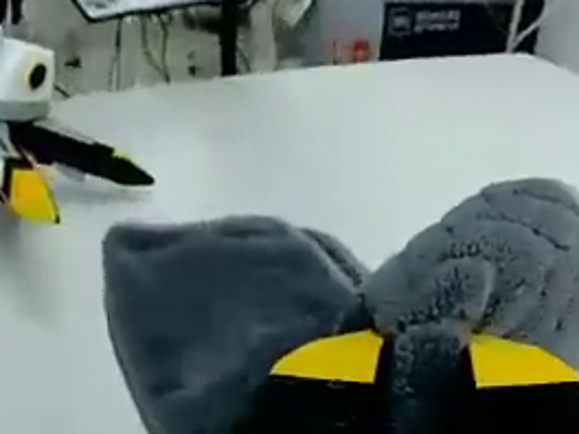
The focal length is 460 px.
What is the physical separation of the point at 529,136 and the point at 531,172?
114mm

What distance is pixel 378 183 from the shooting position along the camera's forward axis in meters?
0.475

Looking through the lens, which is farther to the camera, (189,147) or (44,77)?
(189,147)

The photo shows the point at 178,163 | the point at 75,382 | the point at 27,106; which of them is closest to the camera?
the point at 75,382

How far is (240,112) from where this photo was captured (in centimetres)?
61.3

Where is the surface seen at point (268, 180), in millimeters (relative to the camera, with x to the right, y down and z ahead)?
(-21, -36, 476)

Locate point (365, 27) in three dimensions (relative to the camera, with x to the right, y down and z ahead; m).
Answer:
(0.367, -0.968, 2.211)

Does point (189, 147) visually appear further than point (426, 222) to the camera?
Yes

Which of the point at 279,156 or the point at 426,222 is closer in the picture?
the point at 426,222

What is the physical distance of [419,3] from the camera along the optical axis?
6.894 ft

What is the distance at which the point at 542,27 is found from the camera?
230.9 centimetres

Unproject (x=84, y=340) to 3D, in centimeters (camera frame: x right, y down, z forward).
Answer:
(-14.9, 9.2, 30.0)

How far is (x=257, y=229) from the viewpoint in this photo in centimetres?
34.3

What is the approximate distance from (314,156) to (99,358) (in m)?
0.325

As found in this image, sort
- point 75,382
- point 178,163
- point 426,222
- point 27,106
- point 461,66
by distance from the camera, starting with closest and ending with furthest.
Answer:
point 75,382
point 27,106
point 426,222
point 178,163
point 461,66

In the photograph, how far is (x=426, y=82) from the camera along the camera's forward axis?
749mm

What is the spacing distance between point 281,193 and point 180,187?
0.104 meters

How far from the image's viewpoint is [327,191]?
0.461 metres

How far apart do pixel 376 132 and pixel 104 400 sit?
0.449 meters

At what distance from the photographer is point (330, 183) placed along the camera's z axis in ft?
1.560

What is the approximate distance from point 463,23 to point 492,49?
0.321 m

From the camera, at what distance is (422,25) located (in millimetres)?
2184

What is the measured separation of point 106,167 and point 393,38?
207.1 cm
